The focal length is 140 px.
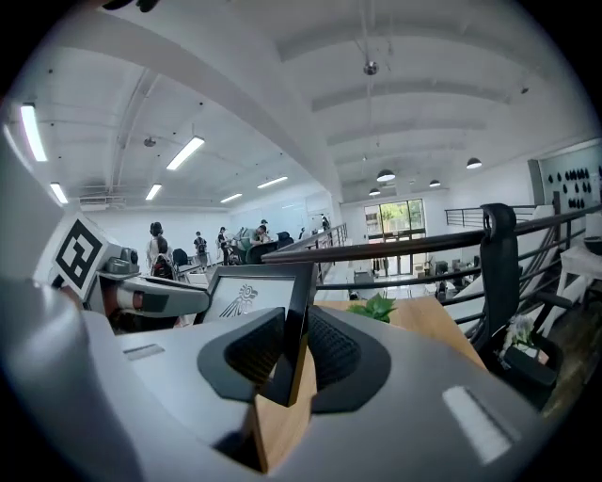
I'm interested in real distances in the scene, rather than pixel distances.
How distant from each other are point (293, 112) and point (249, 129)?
187.9 centimetres

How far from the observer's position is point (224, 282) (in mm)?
154

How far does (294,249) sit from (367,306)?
994mm

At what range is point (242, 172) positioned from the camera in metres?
4.657

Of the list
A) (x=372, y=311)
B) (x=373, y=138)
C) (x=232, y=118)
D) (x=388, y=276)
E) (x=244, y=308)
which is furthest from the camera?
(x=388, y=276)

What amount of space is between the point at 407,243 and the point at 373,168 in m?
6.213

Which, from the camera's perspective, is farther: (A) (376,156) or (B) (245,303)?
(A) (376,156)

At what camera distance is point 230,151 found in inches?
130.70

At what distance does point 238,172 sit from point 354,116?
4.062 metres

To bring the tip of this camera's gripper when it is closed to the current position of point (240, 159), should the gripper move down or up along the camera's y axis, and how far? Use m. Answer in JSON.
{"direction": "up", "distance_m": 2.487}

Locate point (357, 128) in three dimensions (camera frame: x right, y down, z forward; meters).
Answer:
(1.506, -2.919, 3.063)

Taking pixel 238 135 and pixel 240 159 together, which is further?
pixel 240 159

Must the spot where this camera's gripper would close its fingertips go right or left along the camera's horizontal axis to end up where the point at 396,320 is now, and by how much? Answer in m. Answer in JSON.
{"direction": "right", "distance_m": 0.384}

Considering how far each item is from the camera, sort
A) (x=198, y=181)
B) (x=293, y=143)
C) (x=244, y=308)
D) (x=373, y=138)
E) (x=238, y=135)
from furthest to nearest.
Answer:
(x=198, y=181) > (x=373, y=138) > (x=238, y=135) > (x=293, y=143) > (x=244, y=308)

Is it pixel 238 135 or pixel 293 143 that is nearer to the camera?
pixel 293 143

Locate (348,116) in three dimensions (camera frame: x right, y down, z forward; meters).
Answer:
(1.111, -2.864, 2.626)

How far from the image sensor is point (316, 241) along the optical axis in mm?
2111

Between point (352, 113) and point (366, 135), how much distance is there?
1031mm

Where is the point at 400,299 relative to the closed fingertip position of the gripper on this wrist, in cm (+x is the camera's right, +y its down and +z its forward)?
(48.9, 24.4, 47.2)

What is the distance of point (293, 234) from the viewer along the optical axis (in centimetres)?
544.3

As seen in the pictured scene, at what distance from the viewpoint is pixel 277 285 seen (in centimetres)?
12.6

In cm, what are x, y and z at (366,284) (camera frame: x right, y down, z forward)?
(37.8, 26.7, 75.9)

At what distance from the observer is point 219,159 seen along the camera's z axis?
3.535 metres

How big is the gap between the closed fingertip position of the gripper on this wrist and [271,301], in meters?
0.025

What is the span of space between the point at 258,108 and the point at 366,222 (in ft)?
21.951

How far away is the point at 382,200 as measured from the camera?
6124 millimetres

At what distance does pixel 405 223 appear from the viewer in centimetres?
588.5
